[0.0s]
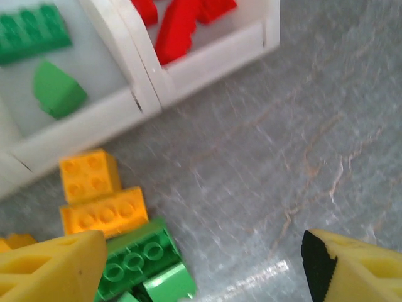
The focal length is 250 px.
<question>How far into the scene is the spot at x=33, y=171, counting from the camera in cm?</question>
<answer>18</answer>
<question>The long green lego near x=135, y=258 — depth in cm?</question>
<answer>18</answer>
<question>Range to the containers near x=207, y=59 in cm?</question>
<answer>20</answer>
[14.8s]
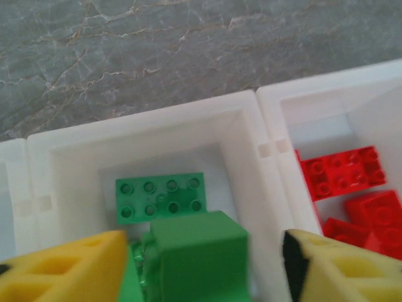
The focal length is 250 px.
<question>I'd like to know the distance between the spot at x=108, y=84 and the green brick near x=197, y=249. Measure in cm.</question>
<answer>17</answer>
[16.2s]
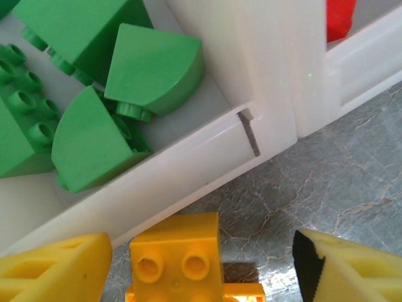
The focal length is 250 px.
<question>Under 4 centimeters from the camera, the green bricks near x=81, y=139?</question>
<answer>no</answer>
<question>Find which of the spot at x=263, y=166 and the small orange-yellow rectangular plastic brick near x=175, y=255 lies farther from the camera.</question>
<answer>spot at x=263, y=166</answer>
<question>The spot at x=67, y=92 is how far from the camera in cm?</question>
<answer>12</answer>
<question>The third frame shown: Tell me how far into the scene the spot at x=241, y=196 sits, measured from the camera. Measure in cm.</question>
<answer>12</answer>
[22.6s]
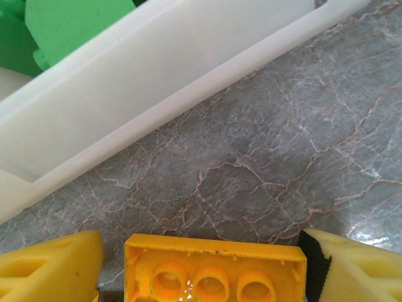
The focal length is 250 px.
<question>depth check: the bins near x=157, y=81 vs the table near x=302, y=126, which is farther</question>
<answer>table</answer>
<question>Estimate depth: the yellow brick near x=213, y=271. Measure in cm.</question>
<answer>9</answer>
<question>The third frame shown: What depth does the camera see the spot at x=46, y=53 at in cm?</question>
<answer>13</answer>
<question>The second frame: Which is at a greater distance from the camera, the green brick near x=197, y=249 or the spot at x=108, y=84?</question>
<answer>spot at x=108, y=84</answer>
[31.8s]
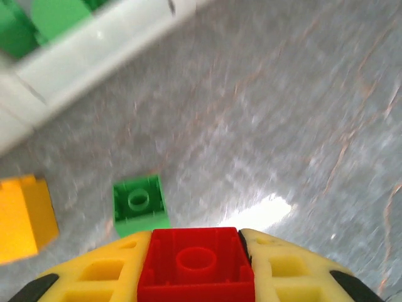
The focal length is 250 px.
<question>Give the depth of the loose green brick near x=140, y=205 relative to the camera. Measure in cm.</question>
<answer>15</answer>
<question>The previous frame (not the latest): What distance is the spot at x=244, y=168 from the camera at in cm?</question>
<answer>10</answer>
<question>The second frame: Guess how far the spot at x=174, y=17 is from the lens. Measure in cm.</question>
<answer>23</answer>
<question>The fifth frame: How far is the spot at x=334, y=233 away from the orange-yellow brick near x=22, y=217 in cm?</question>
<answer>22</answer>
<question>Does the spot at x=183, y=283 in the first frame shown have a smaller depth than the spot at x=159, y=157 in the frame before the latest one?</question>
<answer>no</answer>
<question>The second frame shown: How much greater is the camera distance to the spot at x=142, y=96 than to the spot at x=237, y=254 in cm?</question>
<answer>12</answer>
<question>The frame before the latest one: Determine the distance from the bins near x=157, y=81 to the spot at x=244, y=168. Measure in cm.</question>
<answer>5</answer>
